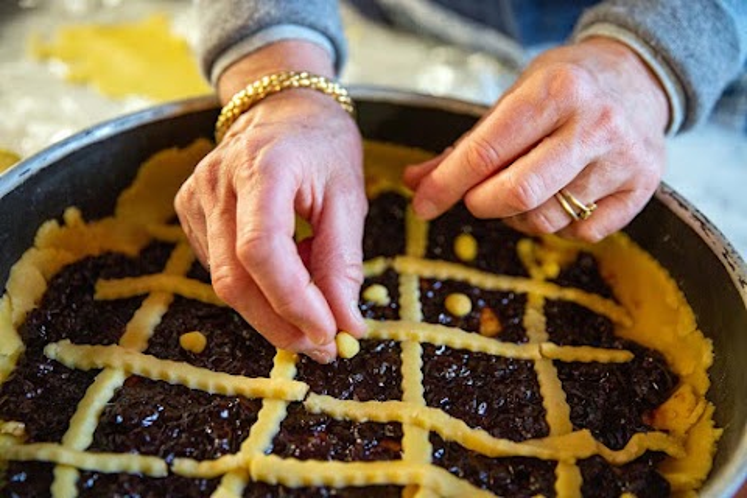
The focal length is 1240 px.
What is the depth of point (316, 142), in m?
0.608
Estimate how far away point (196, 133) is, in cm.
68.9
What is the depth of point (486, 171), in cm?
60.9
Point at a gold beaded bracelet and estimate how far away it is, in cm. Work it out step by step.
Position in the image: (276, 87)
Opposite edges: (221, 109), (338, 83)
Span in pixels = √((338 − 221)² + (109 − 83)²) = 120 px
True span ≈ 6.2 cm
Depth = focal length × true span / span in pixels = 1240 × 6.2 / 120 = 64.1 cm
